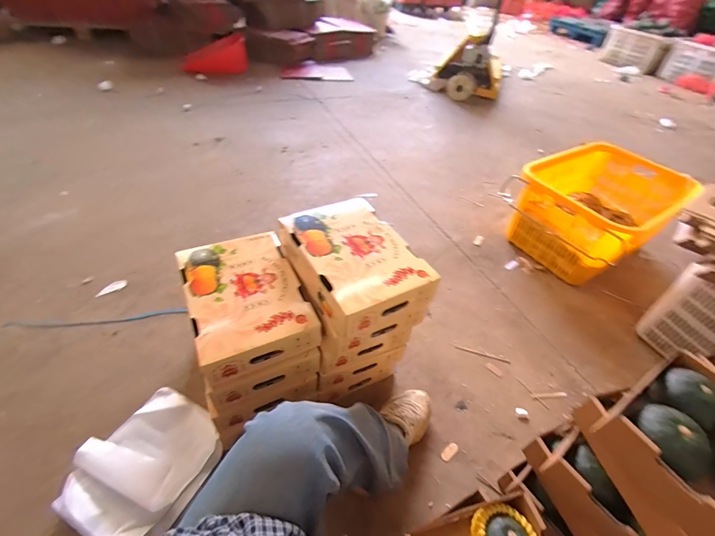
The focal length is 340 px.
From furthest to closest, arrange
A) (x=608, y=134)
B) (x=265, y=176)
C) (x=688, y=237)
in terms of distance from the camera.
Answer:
(x=608, y=134), (x=265, y=176), (x=688, y=237)

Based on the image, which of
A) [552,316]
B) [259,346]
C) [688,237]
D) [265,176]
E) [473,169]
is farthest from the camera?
[473,169]

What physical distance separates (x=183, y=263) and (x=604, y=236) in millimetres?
1150

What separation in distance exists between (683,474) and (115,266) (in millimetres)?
1325

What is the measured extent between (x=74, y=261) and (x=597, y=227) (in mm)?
1553

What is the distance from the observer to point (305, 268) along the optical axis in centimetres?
69.6

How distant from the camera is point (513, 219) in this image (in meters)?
1.287

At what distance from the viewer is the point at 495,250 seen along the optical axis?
1285 millimetres

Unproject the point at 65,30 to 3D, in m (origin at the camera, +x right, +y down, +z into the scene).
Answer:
(-1.533, -1.245, 1.778)

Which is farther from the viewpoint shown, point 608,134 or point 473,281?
point 608,134

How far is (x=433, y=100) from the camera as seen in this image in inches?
88.17

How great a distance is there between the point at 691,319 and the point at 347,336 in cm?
92.8

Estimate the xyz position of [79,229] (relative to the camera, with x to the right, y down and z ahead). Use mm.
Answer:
(-851, -119, 1040)

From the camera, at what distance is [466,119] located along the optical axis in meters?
2.140

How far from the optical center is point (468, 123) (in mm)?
2111

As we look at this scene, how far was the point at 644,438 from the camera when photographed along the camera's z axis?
43.1cm

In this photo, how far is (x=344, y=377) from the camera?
77.7cm

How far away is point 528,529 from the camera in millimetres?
530

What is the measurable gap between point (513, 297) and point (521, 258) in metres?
0.194

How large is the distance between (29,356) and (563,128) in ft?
8.903

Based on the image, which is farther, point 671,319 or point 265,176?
point 265,176

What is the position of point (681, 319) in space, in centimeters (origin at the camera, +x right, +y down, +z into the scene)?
(87.6, 14.1, 91.7)

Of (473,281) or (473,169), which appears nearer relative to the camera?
(473,281)
